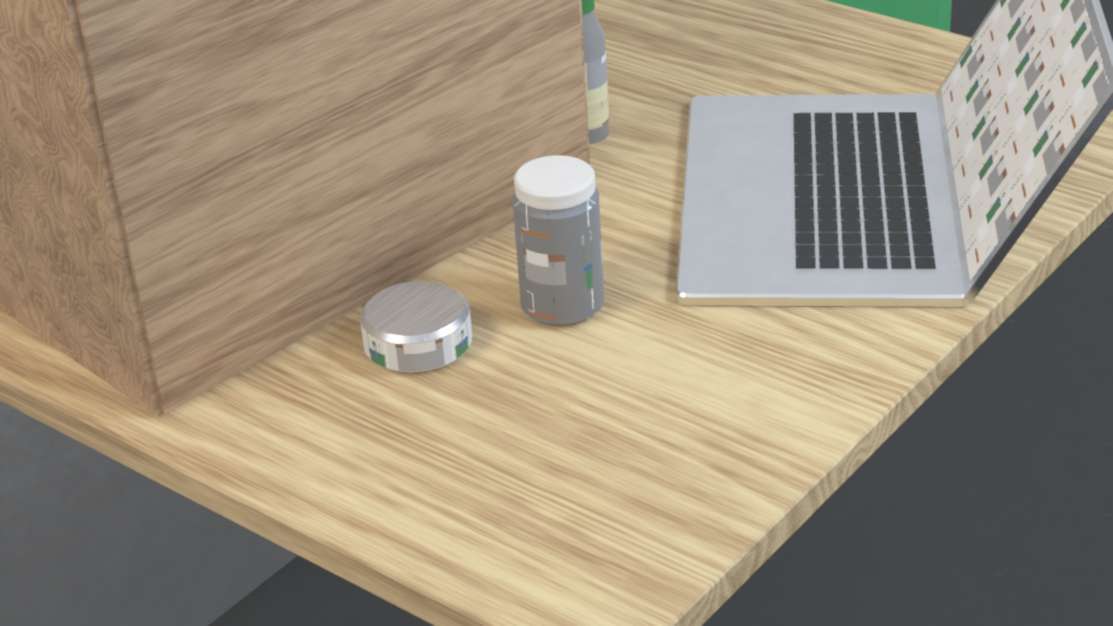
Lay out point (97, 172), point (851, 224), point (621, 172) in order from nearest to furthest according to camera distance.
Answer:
1. point (97, 172)
2. point (851, 224)
3. point (621, 172)

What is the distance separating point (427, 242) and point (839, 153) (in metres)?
0.382

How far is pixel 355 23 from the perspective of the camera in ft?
4.785

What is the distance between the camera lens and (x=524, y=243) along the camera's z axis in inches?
59.14

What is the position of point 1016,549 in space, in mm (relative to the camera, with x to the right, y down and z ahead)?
(624, 320, 2642)

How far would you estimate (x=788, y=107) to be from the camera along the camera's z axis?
1.794 m

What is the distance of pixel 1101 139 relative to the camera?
1.736 meters

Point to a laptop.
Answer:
[892,172]

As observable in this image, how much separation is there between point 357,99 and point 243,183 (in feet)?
0.379

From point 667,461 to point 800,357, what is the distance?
0.161m

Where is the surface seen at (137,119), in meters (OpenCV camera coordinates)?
(-0.290, -0.134, 1.348)

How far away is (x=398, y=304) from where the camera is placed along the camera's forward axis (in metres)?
1.513

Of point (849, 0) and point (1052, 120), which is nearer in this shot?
point (1052, 120)

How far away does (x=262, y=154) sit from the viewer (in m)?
1.441

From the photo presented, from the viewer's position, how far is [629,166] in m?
1.744

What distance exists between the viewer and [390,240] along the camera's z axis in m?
1.572

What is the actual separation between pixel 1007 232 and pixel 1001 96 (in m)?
0.183

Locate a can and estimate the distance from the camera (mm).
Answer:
[416, 327], 1486 mm

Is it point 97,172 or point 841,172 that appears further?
point 841,172
